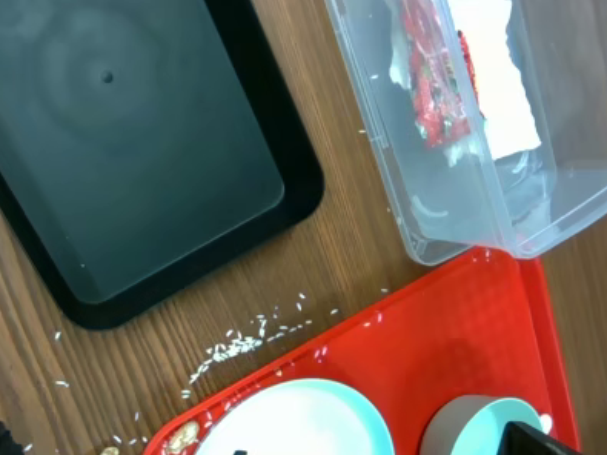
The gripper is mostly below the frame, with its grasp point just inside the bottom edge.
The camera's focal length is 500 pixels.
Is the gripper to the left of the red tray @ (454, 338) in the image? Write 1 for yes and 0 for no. 1
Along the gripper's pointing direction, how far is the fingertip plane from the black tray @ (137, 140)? 25.8 cm.
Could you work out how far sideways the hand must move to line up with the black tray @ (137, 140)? Left 7.9 cm.
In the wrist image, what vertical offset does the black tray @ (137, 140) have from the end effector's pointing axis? Up 0.6 cm.
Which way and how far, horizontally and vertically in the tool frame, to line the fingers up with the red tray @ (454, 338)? Right 17.7 cm and down 18.1 cm.
